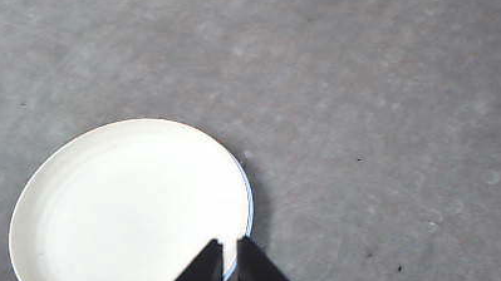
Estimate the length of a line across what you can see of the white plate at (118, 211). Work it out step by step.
True size ≈ 20.4 cm
Edge pixels: (17, 278), (236, 163)
Size in the image = √((236 - 17)² + (278 - 163)²) = 247 px
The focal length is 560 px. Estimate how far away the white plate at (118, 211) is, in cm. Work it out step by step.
Depth = focal length × true size / size in the image = 560 × 20.4 / 247 = 46.3 cm
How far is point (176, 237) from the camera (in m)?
0.483
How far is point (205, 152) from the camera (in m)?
0.522
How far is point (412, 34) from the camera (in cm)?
60.3
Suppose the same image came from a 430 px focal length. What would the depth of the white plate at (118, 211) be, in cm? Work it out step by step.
Depth = focal length × true size / size in the image = 430 × 20.4 / 247 = 35.5 cm
